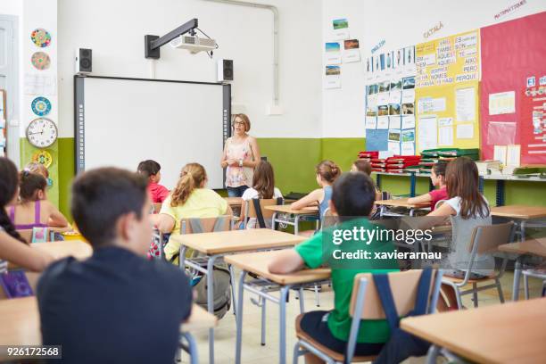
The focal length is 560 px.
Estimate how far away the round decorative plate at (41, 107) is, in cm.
601.2
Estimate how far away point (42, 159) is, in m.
6.074
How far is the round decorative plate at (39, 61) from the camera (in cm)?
598.4
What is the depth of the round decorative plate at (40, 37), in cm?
596.1
